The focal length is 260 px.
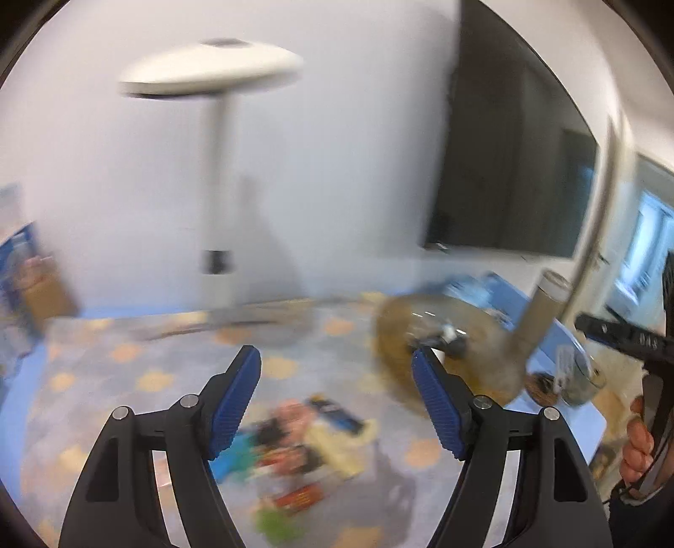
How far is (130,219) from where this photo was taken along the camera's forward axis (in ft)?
1.058

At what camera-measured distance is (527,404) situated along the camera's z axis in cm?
32.4

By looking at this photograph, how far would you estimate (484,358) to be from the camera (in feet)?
1.314

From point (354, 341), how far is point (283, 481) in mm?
262

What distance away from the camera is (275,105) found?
32.4 centimetres

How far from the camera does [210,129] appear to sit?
0.259m

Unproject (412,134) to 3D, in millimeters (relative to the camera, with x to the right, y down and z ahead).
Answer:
(149, -278, 419)

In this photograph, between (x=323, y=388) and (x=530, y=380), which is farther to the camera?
(x=530, y=380)

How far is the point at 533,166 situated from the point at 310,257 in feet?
1.872

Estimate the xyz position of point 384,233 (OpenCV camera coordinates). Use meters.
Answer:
(0.102, -0.098, 0.512)

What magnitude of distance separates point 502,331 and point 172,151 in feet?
2.087

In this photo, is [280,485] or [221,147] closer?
[280,485]

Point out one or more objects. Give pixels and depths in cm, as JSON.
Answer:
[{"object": "patterned grey-and-orange mat", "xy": [138, 371], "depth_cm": 28.3}]

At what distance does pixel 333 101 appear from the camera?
1.139ft

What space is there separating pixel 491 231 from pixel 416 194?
7.26 inches

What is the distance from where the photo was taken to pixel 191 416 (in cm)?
6.2

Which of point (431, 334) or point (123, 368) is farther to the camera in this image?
point (431, 334)

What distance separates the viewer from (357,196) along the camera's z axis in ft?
1.484
